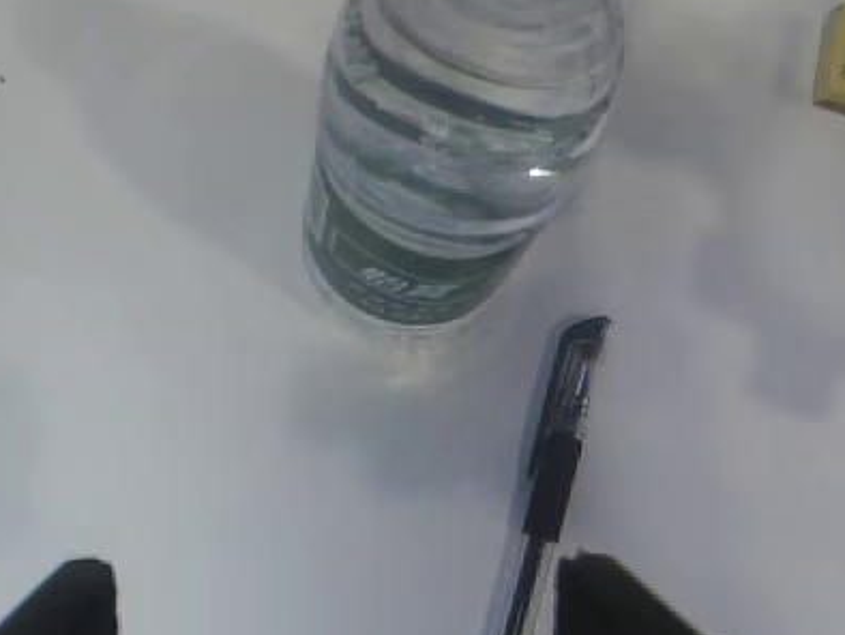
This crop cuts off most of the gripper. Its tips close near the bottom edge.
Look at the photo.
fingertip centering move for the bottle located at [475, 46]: 2.4 cm to the right, then 5.7 cm up
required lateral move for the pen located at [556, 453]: Right
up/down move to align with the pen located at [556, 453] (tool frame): 6.2 cm down
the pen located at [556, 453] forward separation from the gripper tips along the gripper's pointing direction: 17.1 cm
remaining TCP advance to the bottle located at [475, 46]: 8.4 cm
